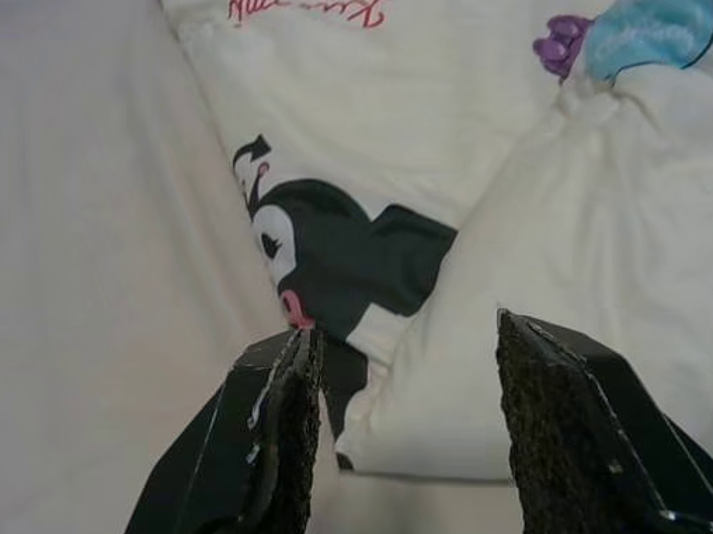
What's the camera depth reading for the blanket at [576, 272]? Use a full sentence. Along the camera's viewing axis, the blanket at [576, 272] is 274 millimetres out.
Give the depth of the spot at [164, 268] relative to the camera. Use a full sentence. The depth of the spot at [164, 268] is 425 millimetres.
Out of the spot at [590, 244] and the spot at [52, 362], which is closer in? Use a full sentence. Of the two, the spot at [590, 244] and the spot at [52, 362], the one nearest the camera is the spot at [590, 244].
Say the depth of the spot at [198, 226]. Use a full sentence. The distance from the camera to the spot at [198, 226] is 443 millimetres.
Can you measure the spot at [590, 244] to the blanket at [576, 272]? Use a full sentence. The Euclidean distance from the spot at [590, 244] to the blanket at [576, 272] measures 17 millimetres.
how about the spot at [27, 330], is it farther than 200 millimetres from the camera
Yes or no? yes
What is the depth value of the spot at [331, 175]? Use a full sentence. The spot at [331, 175] is at a depth of 383 millimetres.
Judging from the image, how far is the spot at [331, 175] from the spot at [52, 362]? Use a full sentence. The Euclidean distance from the spot at [331, 175] to the spot at [52, 362] measures 232 millimetres.
